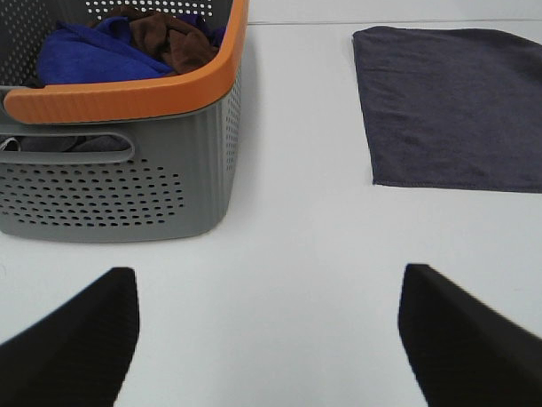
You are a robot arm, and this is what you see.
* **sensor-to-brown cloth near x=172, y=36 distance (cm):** 53.0
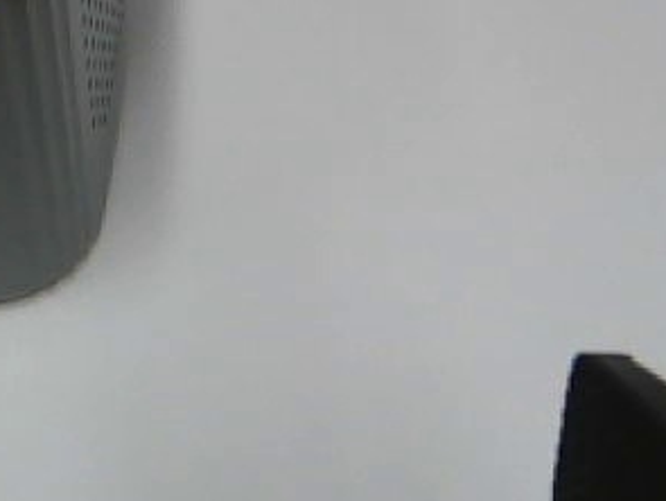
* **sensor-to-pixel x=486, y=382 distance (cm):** 41.9
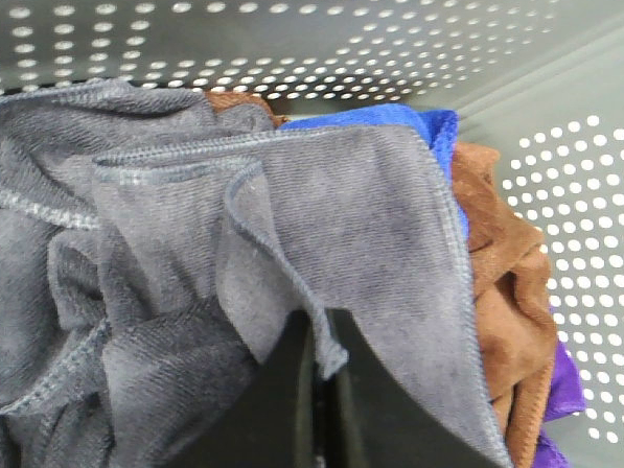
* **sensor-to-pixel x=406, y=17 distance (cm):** 18.2
